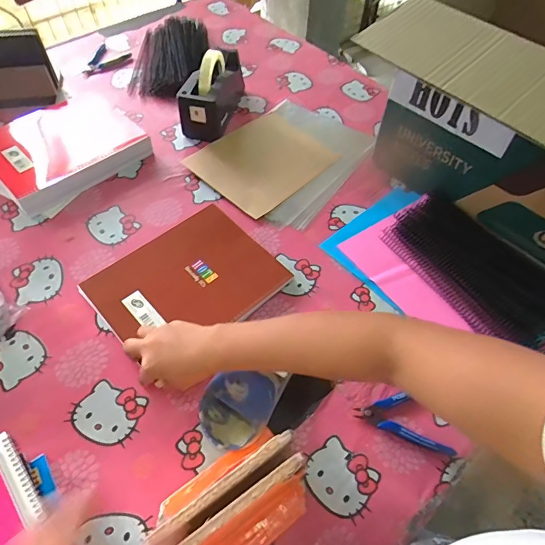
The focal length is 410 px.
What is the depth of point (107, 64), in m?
0.961
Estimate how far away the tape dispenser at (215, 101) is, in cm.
81.2
